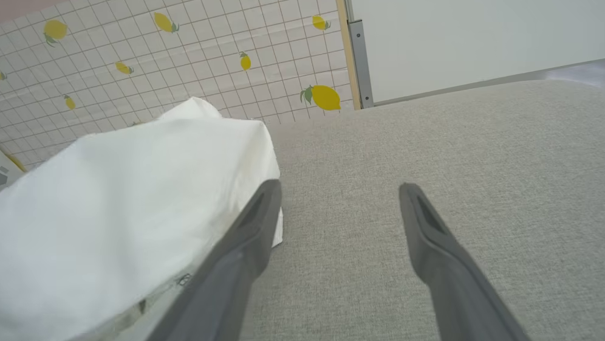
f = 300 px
Between the surface at (466, 267) and the white panel located at (517, 4), the one that lies farther from the camera is the white panel located at (517, 4).
The surface at (469, 157) appears at a camera distance of 0.258 m.
A string stretched from the surface at (469, 157) to the white panel located at (517, 4) would measure 0.896 m.
Measured from the camera, the surface at (513, 110) is 0.313 m away.
